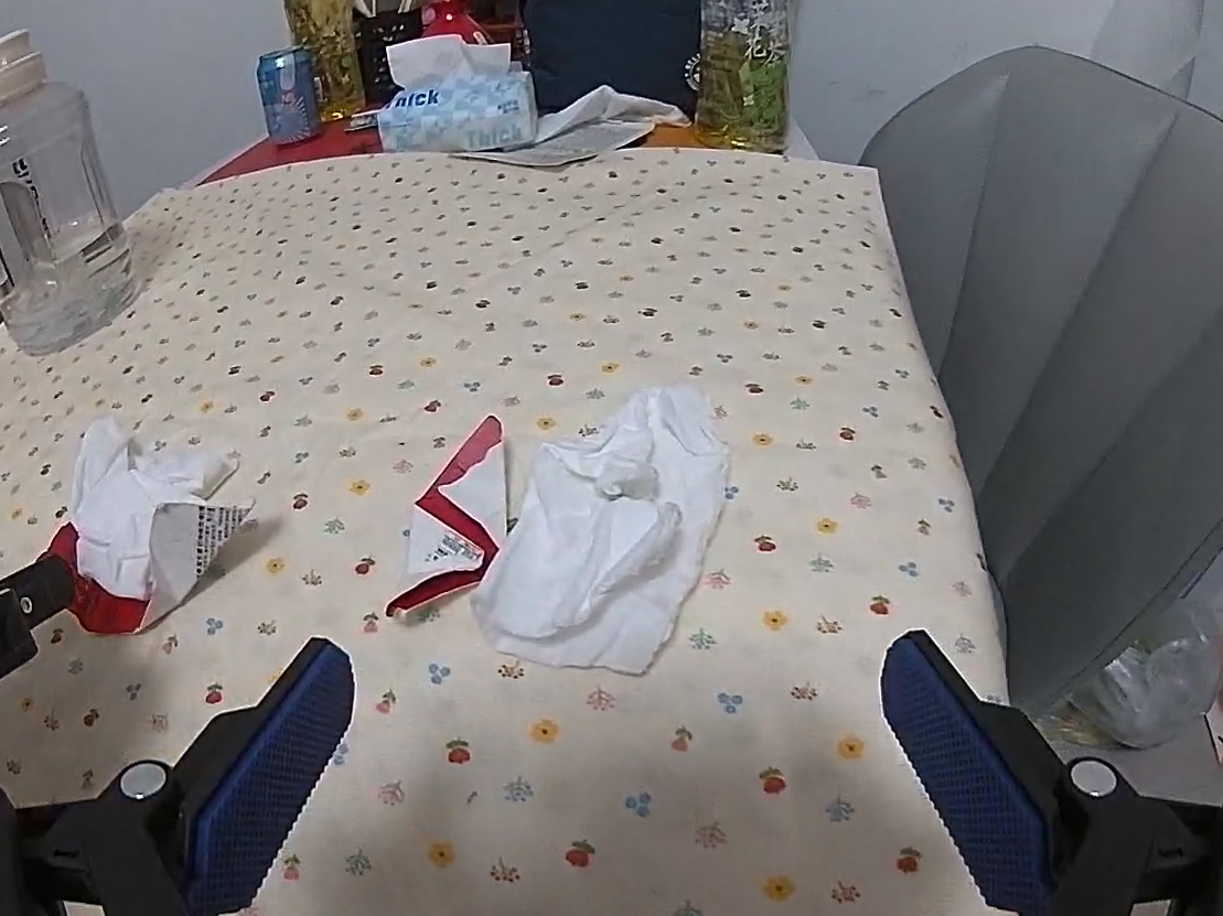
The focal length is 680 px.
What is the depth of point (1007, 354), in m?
0.54
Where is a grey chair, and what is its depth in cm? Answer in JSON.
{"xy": [1134, 309], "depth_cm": 41.5}
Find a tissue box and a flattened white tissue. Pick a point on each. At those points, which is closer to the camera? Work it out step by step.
Tissue box: pixel (456, 116), depth ≈ 53.0 cm
Flattened white tissue: pixel (604, 540), depth ≈ 21.2 cm
Comparison: 21.2 < 53.0
Answer: flattened white tissue
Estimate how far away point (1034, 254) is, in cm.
50.0
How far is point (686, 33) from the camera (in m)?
0.56
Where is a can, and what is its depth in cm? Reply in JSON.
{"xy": [290, 94], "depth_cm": 61.9}
